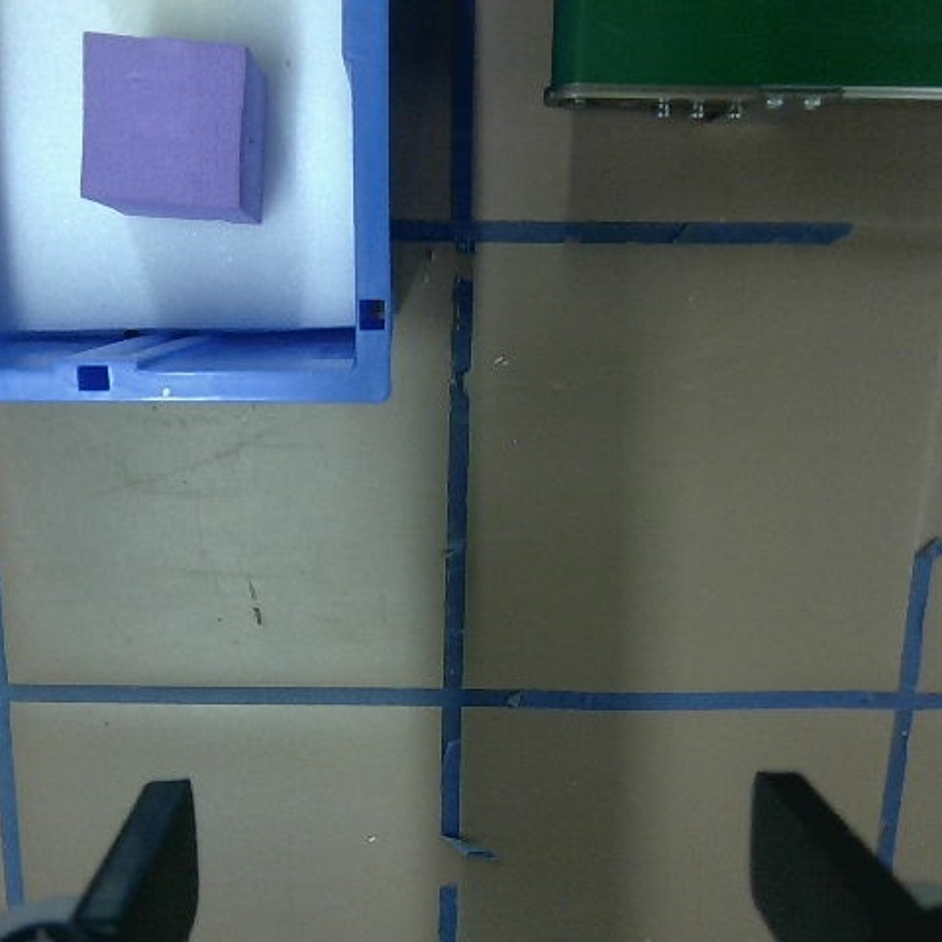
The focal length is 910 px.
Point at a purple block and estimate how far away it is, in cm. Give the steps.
Pixel: (175, 106)
Edges: (86, 123), (264, 133)
Apparent size = √((264 − 86)² + (133 − 123)²) = 178 px
Actual size ≈ 7.1 cm
Distance = focal length × actual size ÷ apparent size = 910 × 7.1 ÷ 178 = 36.3 cm
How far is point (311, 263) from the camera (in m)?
0.416
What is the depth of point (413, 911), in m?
0.504
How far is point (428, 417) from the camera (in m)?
0.456
